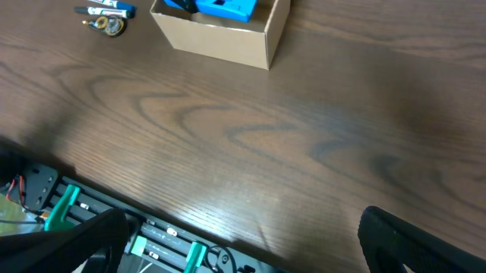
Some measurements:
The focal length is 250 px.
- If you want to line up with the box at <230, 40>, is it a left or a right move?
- left
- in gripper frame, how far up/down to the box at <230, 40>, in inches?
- 1.8 in up
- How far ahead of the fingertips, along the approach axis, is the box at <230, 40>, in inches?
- 13.3 in
